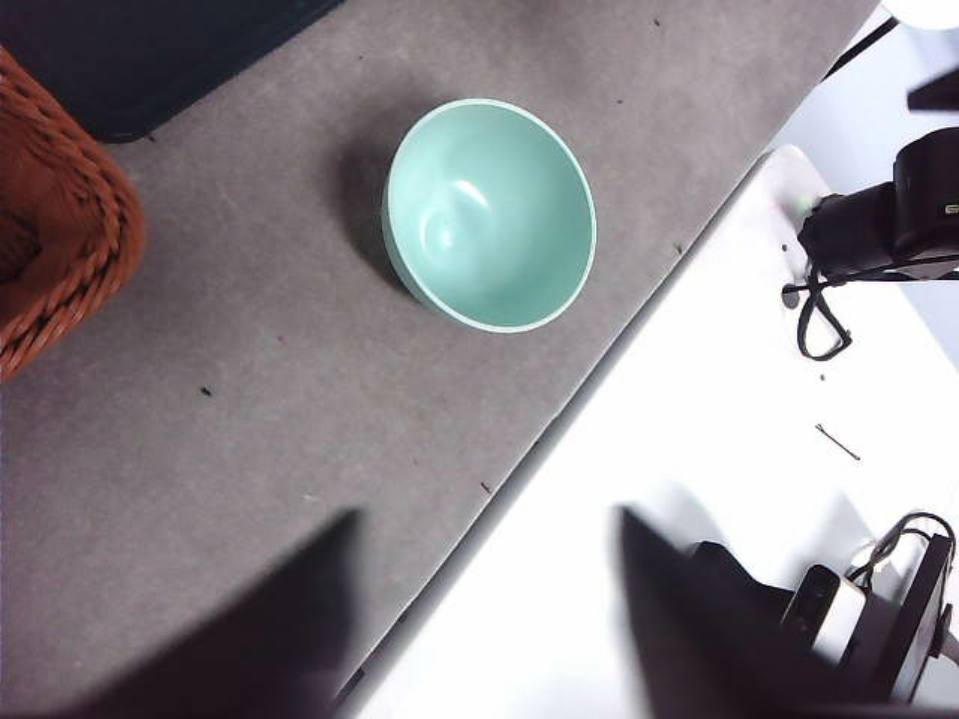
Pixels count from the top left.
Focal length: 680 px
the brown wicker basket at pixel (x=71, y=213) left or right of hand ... left
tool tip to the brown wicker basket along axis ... 6 inches
